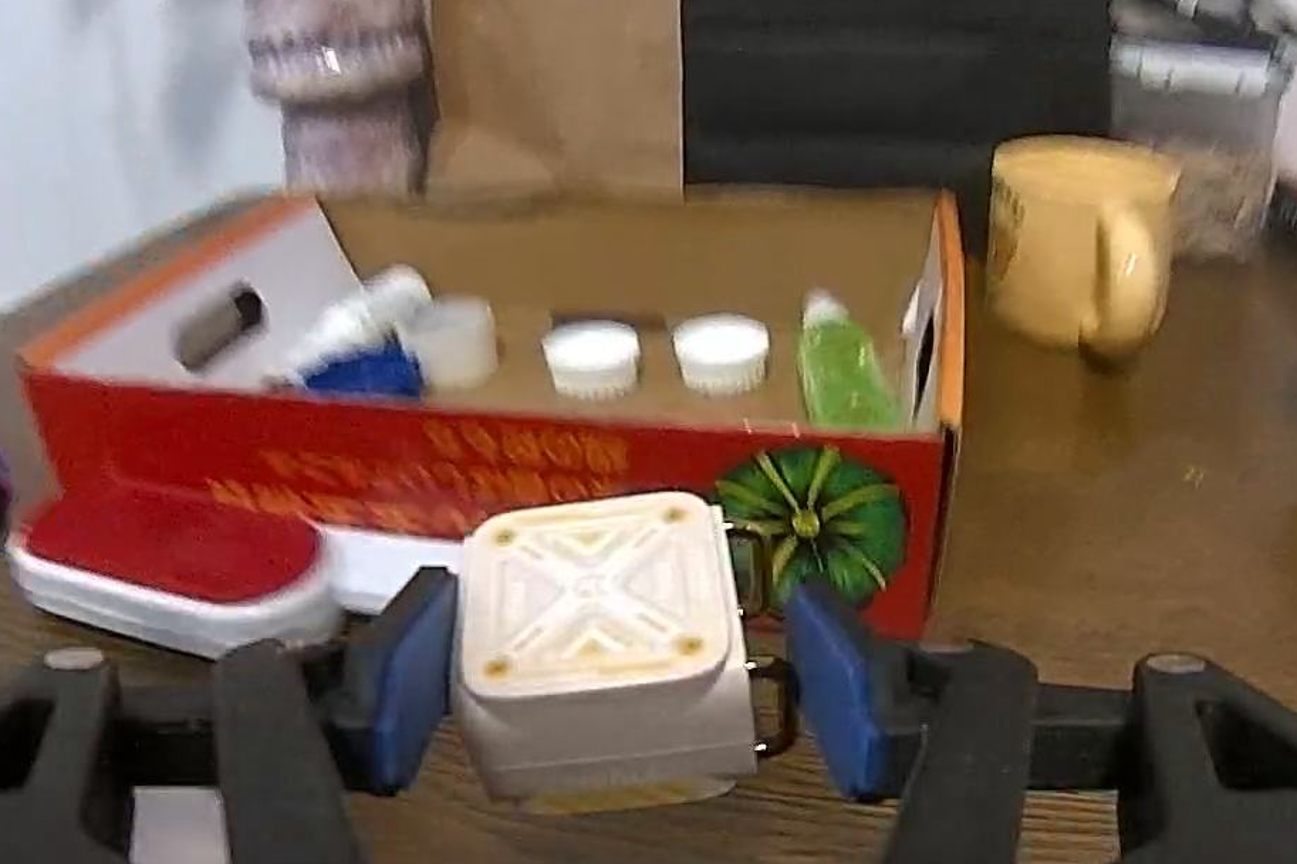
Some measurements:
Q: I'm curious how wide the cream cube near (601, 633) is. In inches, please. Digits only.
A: 1.5
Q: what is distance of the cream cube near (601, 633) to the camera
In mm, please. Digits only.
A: 134
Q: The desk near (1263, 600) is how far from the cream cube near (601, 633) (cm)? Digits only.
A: 26.5
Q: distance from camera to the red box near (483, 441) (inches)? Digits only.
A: 11.9
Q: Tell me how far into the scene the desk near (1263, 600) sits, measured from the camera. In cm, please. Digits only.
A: 29.1
